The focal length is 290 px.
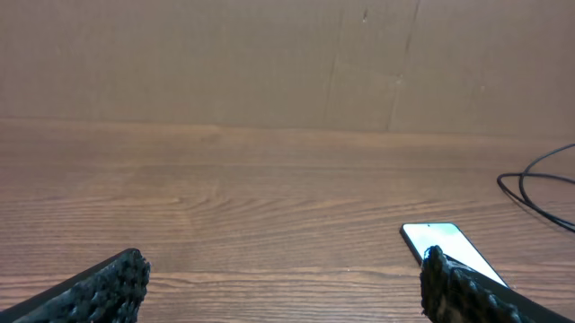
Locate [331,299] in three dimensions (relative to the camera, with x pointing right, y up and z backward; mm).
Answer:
(42, -132, -279)

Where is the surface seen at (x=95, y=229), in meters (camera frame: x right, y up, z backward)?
(-0.220, -0.077, -0.331)

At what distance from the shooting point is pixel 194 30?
0.528 m

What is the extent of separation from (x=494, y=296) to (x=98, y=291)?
9.5cm

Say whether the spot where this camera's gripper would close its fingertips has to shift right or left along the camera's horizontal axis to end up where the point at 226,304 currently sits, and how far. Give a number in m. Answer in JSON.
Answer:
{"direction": "left", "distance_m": 0.055}

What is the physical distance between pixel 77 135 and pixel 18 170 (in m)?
0.127

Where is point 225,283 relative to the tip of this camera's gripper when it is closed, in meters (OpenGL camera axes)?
(-0.060, -0.086, -0.189)

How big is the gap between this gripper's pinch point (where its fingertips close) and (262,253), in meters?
0.237

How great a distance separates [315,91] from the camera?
1.985 feet

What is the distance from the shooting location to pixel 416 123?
66.1 cm

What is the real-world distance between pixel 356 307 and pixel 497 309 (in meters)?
0.234

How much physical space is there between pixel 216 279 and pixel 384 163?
362mm

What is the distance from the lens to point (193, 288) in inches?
10.88

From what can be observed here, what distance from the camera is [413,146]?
0.600 metres

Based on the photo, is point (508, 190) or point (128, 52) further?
point (128, 52)

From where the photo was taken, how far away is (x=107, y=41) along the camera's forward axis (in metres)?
0.524

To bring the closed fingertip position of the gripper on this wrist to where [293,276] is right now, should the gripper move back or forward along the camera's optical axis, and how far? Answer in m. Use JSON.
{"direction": "forward", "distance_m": 0.202}

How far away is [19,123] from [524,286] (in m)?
0.827

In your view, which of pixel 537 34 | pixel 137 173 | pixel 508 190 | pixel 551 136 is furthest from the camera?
pixel 551 136

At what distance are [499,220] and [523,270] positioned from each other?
9.4 cm

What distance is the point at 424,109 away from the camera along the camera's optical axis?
647 mm

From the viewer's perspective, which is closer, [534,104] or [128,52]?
[128,52]

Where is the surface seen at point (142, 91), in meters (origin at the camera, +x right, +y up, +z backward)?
(-0.286, 0.139, -0.570)

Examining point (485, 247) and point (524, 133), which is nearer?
point (485, 247)

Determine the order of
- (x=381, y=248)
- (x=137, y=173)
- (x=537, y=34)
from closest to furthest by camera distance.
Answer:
(x=381, y=248) < (x=137, y=173) < (x=537, y=34)

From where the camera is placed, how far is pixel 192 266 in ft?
0.976

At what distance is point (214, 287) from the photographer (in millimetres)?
279
